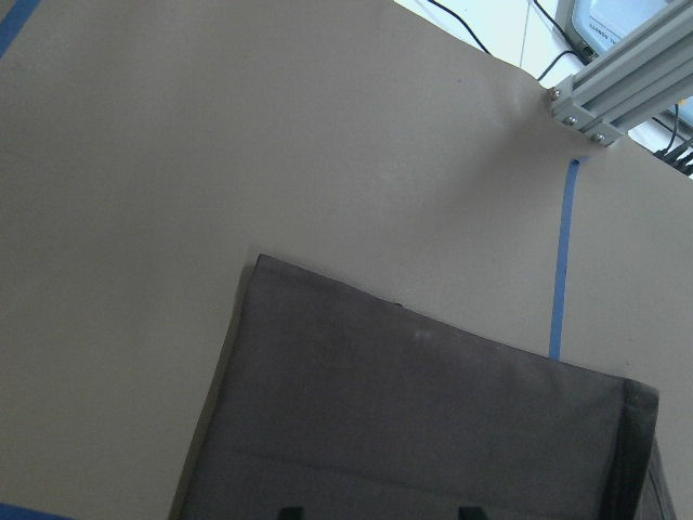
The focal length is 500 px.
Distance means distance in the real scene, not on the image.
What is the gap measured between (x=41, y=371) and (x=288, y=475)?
134 millimetres

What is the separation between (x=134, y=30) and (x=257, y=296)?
0.181 meters

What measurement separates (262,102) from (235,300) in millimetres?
134

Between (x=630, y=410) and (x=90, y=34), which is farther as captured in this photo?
(x=630, y=410)

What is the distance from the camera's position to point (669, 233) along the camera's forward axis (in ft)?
1.520

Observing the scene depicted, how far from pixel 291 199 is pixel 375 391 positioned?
0.130m

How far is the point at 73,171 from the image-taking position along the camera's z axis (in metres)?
0.272

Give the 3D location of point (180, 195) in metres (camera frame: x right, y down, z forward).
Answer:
(-0.096, -0.039, 0.291)

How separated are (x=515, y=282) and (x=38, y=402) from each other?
0.308 metres

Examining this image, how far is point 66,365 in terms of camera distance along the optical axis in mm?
245

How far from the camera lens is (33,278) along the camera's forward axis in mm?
250

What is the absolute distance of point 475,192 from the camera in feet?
1.255

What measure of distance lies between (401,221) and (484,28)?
1.230 ft

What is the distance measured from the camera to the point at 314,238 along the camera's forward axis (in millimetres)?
318

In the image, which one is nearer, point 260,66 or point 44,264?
point 44,264

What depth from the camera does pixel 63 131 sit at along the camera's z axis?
276mm

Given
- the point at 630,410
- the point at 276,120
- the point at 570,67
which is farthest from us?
the point at 570,67

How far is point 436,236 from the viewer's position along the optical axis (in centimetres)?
35.7

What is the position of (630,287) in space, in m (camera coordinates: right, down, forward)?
(0.238, 0.021, 0.422)

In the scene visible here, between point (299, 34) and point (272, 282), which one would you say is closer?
point (272, 282)

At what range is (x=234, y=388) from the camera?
0.272 m

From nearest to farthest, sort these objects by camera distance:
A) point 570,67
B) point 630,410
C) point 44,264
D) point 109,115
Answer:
point 44,264, point 109,115, point 630,410, point 570,67

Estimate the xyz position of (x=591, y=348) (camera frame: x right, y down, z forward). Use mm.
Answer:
(187, 65, 386)
